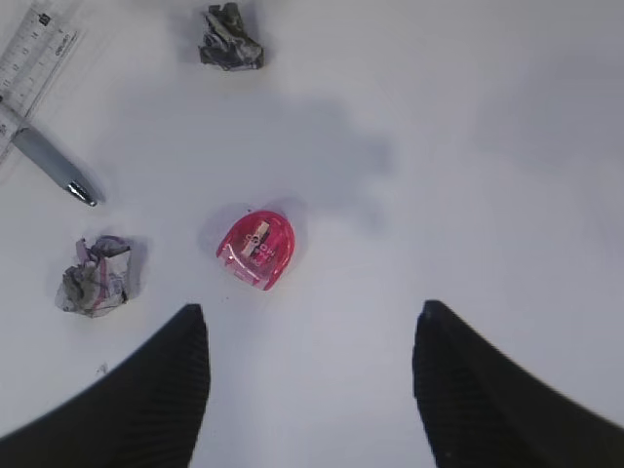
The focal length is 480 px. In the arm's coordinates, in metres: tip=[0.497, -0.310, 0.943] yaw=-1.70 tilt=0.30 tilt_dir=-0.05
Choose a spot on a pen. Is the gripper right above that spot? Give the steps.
Pen: at (26, 138)
Spot straight below the gripper: (310, 226)
Gap right in the image ≈ -0.155 m
Gap up in the image ≈ 0.048 m
Image right, in the arm's axes = (cos(yaw), sin(yaw)) = (cos(-1.70), sin(-1.70)) = (-0.129, -0.992)
Image up, in the arm's axes = (-sin(yaw), cos(yaw)) = (0.992, -0.129)
Move = gap right * image right + gap up * image up = -0.155 * (-0.129, -0.992) + 0.048 * (0.992, -0.129) = (0.068, 0.148) m
New position = tip + move = (0.497, -0.310) + (0.068, 0.148) = (0.565, -0.162) m
Length of the move = sqrt(0.068^2 + 0.148^2) = 0.163 m
Lined up (within 0.02 m)? 0.163 >= 0.02, so no
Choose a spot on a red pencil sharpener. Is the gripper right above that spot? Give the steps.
Red pencil sharpener: at (256, 249)
Spot straight below the gripper: (310, 226)
Gap right in the image ≈ -0.029 m
Gap up in the image ≈ -0.010 m
Image right, in the arm's axes = (cos(yaw), sin(yaw)) = (cos(-1.70), sin(-1.70)) = (-0.129, -0.992)
Image up, in the arm's axes = (-sin(yaw), cos(yaw)) = (0.992, -0.129)
Move = gap right * image right + gap up * image up = -0.029 * (-0.129, -0.992) + (-0.010) * (0.992, -0.129) = (-0.006, 0.030) m
New position = tip + move = (0.497, -0.310) + (-0.006, 0.030) = (0.491, -0.280) m
Length of the move = sqrt((-0.006)^2 + 0.030^2) = 0.031 m
Lined up (within 0.02 m)? 0.031 >= 0.02, so no
